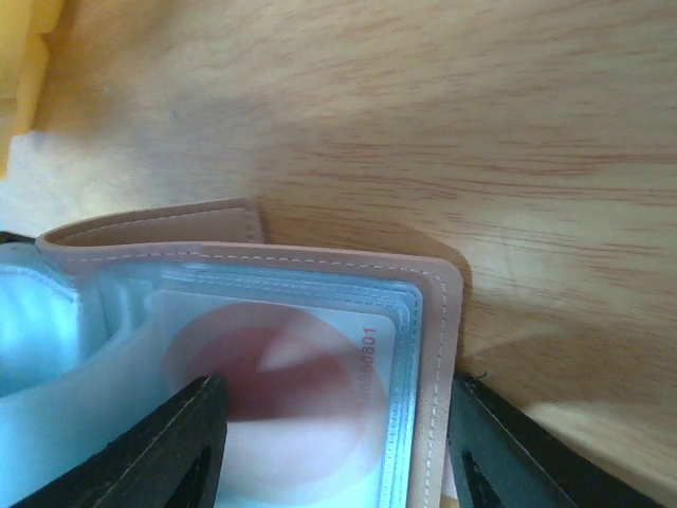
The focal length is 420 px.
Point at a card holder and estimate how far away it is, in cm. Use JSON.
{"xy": [186, 304], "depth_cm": 8.9}
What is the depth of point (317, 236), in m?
0.104
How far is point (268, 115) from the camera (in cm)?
10.1
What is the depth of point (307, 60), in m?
0.087
